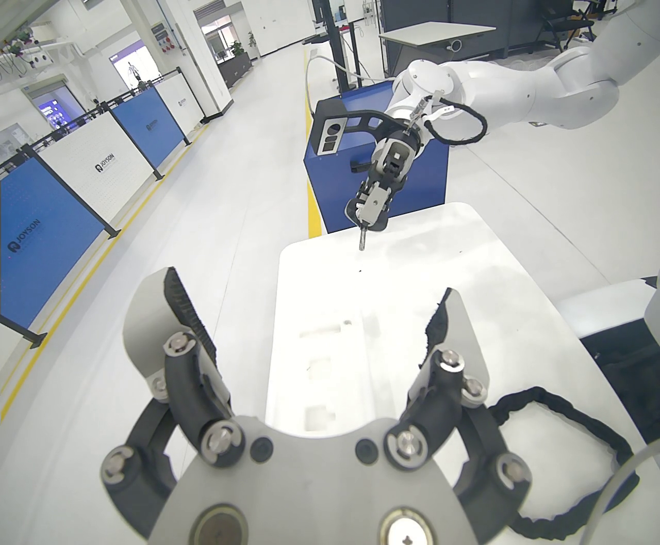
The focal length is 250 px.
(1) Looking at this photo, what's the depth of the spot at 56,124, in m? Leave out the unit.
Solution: 3.91
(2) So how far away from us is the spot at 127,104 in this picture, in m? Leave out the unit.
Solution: 3.39
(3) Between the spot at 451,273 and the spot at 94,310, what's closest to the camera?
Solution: spot at 451,273
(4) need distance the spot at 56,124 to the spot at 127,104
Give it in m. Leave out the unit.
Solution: 1.91
